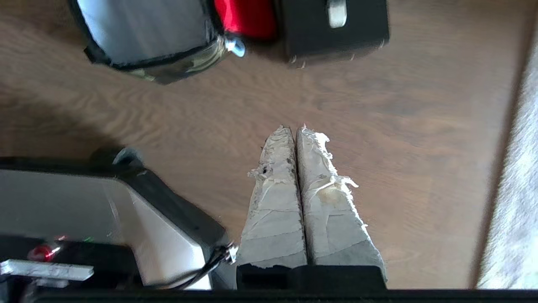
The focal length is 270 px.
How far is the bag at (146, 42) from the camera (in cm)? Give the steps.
True size ≈ 22.4 cm
Edges: (88, 42), (230, 42)
Size in pixels = 230 − 88 = 142 px
Depth = focal length × true size / size in pixels = 270 × 22.4 / 142 = 42.6 cm
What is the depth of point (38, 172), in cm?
36.0
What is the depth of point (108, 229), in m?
0.377
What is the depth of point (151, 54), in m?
0.465
